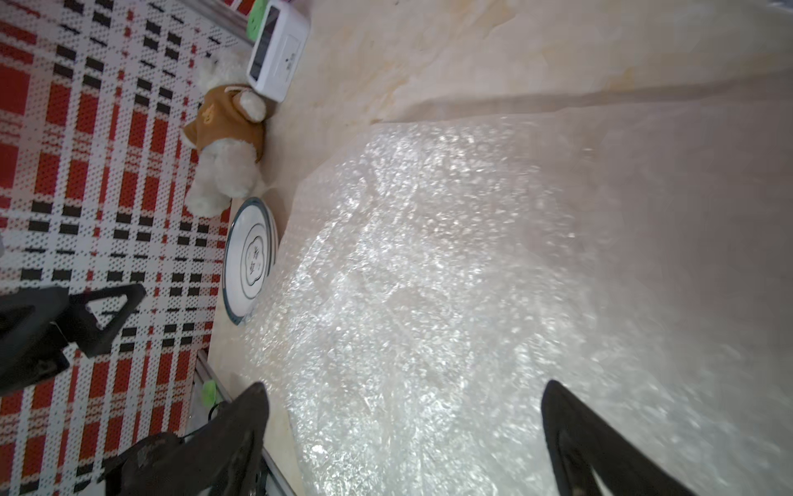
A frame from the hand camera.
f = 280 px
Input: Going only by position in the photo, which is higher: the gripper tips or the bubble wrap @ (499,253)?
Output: The bubble wrap @ (499,253).
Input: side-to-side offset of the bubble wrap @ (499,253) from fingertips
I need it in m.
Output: Right 0.073 m.
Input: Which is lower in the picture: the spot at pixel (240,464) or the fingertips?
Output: The spot at pixel (240,464).
